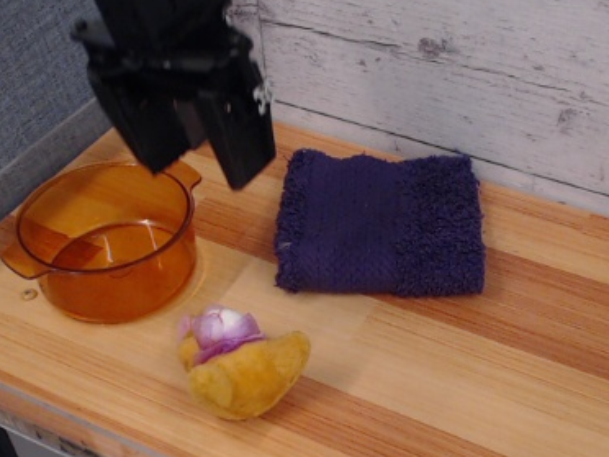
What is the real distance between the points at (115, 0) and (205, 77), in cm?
4.5
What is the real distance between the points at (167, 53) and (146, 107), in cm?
6.2
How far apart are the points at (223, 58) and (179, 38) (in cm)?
3.0
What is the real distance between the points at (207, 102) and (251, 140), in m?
0.034
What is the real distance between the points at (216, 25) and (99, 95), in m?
0.071
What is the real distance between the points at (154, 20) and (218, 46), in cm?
2.8
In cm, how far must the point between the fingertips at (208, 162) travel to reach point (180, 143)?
2.7
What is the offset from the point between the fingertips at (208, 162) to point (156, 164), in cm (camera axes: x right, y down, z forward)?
-2.6, -0.1, 1.0
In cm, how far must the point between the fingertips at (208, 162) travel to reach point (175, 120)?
3.0
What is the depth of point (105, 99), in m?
0.433
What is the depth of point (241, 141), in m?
0.416
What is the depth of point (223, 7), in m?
0.409
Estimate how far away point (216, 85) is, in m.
0.391
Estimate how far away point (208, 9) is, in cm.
40.7
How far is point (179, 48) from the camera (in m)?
0.391
